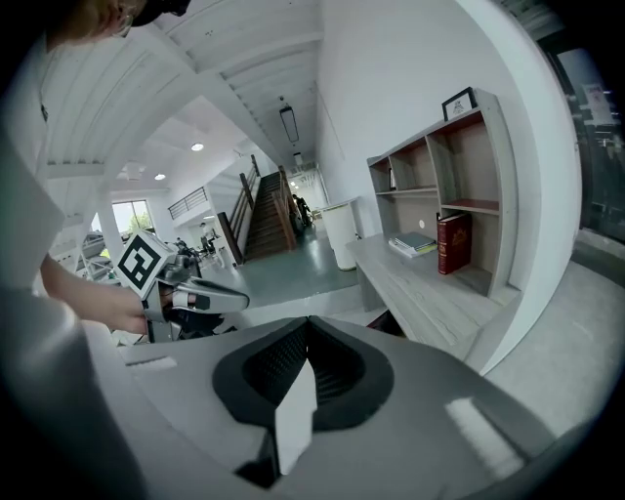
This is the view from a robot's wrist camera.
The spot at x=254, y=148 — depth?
5.63 meters
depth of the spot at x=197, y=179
5.46 meters
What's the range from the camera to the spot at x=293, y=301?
1.56 meters
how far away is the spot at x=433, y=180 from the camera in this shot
0.62 meters
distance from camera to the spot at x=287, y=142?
3.47 meters
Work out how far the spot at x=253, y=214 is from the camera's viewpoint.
4.85 meters
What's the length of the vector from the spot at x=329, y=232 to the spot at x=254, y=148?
6.33 meters
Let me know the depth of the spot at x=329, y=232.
1.76 meters
